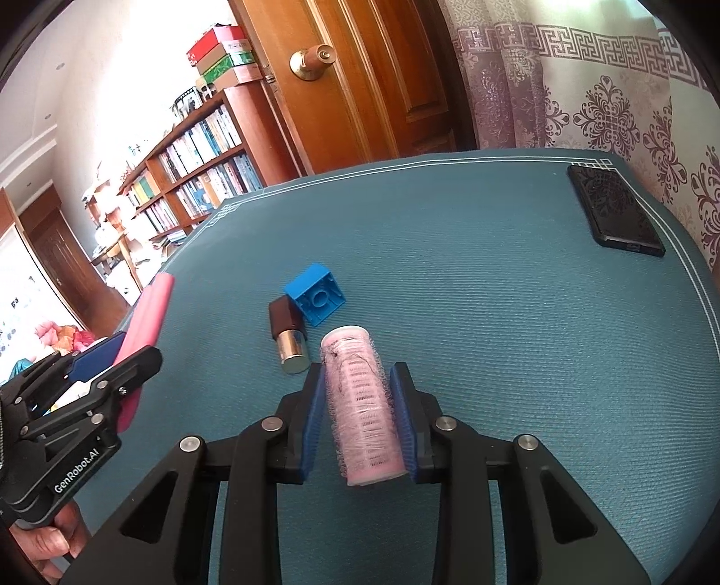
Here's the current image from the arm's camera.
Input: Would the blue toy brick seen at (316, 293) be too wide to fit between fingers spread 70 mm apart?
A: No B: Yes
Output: A
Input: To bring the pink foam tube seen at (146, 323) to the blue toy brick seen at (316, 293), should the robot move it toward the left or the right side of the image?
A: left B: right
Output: B
